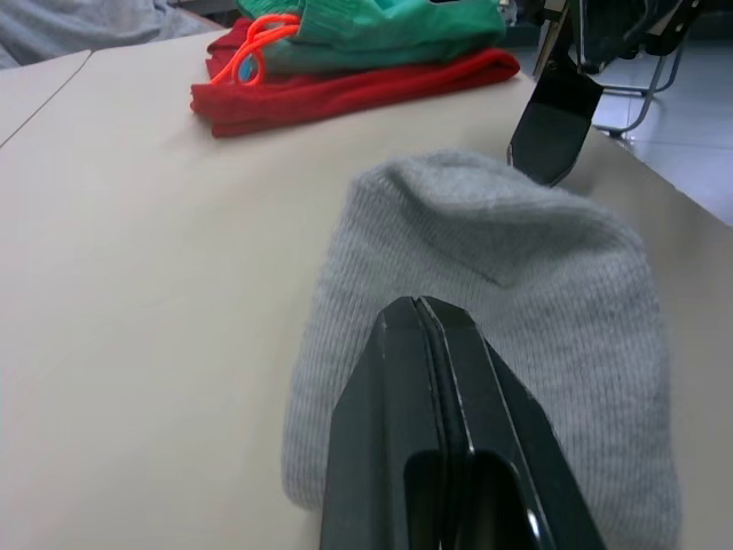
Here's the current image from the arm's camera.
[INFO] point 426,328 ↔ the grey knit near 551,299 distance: 36 millimetres
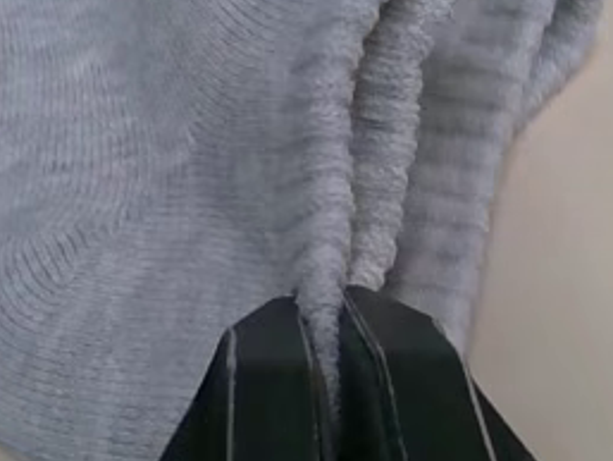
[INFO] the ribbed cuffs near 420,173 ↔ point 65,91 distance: 64 millimetres
